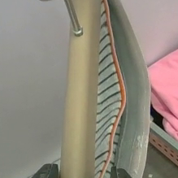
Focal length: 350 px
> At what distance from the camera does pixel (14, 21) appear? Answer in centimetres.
45.9 cm
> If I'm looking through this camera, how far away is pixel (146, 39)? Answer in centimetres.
62.1 cm
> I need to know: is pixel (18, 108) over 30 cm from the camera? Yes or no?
Yes
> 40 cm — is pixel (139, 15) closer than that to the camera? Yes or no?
No
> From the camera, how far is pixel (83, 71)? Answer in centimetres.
14.4 cm
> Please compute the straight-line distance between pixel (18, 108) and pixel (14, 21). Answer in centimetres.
14.8 cm
